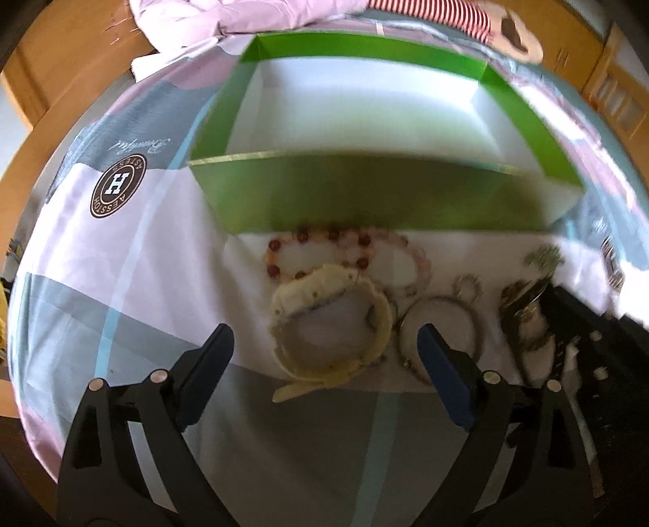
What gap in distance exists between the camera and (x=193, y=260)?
0.150 metres

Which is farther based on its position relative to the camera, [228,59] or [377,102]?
[228,59]

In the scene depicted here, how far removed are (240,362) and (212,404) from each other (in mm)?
34

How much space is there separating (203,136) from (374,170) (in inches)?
3.44

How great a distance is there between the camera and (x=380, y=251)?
158 mm

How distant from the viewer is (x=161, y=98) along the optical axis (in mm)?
224

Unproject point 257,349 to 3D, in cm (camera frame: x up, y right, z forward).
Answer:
(-5.2, -3.8, 13.2)

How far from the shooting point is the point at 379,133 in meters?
0.203

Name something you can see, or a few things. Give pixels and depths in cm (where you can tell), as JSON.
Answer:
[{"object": "empty green box", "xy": [365, 199], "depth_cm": 13.0}, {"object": "metal bangle", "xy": [441, 328]}, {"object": "cream watch", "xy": [331, 324], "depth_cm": 13.9}]

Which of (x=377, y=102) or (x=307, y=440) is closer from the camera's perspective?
(x=307, y=440)

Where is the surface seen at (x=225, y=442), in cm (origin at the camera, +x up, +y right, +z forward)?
(-10.8, -5.8, 10.8)

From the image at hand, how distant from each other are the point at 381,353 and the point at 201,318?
0.107 meters

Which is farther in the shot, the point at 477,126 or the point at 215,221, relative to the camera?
the point at 477,126

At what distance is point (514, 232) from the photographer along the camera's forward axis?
167 millimetres

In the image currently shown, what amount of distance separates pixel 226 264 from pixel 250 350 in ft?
0.184

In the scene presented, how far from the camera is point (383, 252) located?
158 mm

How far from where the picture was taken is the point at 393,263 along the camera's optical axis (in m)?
0.155

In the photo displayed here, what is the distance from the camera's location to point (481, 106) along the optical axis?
22.3cm
